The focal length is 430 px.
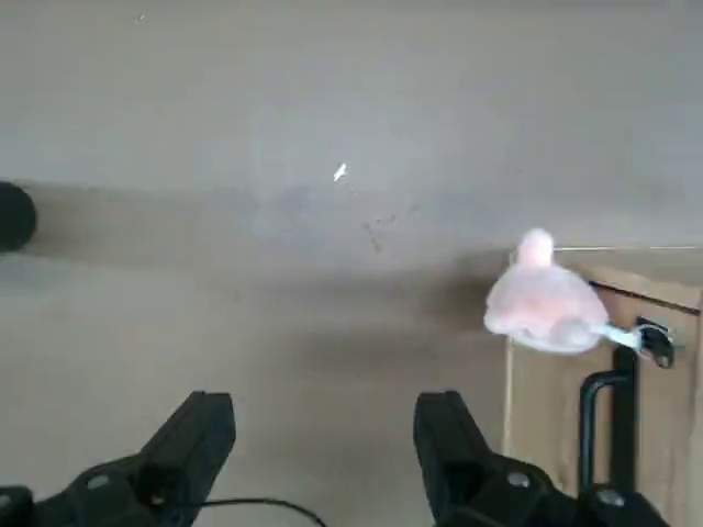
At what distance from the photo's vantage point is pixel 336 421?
0.589 metres

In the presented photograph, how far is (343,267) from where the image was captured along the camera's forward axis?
1.836 ft

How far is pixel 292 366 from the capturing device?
577 millimetres

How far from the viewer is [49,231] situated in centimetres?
55.1

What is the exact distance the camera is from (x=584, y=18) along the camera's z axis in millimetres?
521

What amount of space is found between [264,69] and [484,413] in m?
0.541

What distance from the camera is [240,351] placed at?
57.4cm

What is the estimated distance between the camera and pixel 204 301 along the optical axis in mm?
565

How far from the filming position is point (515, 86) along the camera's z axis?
1.742 ft

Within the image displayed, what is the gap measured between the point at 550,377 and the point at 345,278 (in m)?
0.268

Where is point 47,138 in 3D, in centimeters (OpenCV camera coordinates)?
(-39.0, -16.4, 53.5)

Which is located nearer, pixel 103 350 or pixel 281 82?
pixel 281 82

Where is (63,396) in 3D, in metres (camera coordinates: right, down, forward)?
(-0.403, 0.178, 0.582)

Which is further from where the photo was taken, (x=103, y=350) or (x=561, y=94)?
(x=103, y=350)

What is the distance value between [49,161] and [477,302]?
583mm

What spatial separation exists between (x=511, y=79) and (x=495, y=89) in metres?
0.023

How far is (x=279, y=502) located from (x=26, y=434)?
36.6 centimetres

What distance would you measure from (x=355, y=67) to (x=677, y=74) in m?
0.405

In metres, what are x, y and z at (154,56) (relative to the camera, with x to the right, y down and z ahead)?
(-0.249, -0.263, 0.523)

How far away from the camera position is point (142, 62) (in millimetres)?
523
